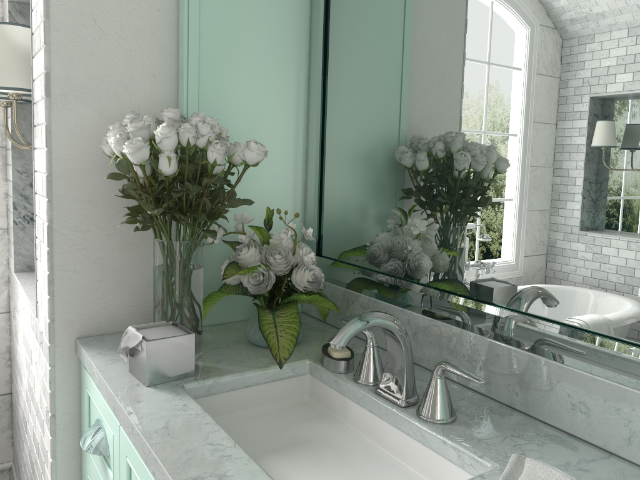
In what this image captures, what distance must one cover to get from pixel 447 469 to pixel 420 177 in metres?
0.69

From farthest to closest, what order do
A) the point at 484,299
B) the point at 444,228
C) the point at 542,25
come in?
1. the point at 444,228
2. the point at 484,299
3. the point at 542,25

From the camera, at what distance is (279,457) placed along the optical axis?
1.18m

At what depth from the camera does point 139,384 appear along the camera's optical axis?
4.14 ft

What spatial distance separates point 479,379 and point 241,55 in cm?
116

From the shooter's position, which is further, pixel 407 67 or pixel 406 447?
pixel 407 67

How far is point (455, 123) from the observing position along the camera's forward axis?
1.32 meters

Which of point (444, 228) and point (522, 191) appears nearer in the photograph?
point (522, 191)

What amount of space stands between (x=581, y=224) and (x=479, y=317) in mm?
323

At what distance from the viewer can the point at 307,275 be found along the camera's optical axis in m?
1.49

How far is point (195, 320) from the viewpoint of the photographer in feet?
4.77

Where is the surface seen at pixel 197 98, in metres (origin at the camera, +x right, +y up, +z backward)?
(-0.36, 0.35, -1.63)

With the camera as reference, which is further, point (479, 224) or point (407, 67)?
point (407, 67)

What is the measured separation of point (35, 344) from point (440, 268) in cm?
129

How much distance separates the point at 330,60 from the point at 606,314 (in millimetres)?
1101

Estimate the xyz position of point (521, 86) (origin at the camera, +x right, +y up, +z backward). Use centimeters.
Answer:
(43, 27, -117)

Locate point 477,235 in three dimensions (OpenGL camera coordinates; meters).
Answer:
(0.36, -0.04, -1.28)

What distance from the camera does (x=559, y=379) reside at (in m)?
1.10

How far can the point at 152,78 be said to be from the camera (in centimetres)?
161

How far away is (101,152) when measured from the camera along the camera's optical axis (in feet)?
5.09

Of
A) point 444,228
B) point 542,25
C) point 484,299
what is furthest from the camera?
point 444,228

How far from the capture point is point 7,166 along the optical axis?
2.43 metres

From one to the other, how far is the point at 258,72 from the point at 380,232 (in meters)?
0.64
